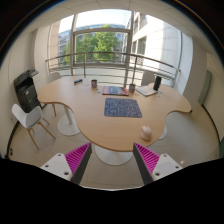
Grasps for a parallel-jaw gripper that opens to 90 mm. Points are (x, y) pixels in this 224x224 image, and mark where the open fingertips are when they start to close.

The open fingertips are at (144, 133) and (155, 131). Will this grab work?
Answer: No

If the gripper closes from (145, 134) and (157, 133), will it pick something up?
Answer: No

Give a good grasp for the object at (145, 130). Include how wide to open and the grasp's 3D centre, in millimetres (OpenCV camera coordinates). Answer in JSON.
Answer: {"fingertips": [[139, 132], [152, 135]], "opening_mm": 90, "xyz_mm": [223, 149, 531]}

